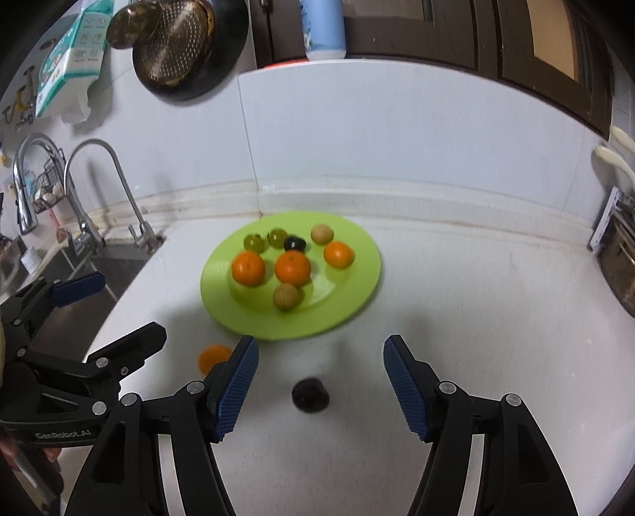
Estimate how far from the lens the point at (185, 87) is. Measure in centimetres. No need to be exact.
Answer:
Roughly 24 centimetres from the viewpoint.
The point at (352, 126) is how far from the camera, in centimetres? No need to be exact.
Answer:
I'd say 30 centimetres.
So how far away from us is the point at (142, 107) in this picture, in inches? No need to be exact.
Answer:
Close to 11 inches.
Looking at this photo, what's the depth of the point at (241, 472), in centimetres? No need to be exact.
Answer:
Roughly 14 centimetres from the viewpoint.
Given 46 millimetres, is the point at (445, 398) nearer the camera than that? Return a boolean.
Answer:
false
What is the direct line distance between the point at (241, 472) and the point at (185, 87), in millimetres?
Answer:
Roughly 465 millimetres.
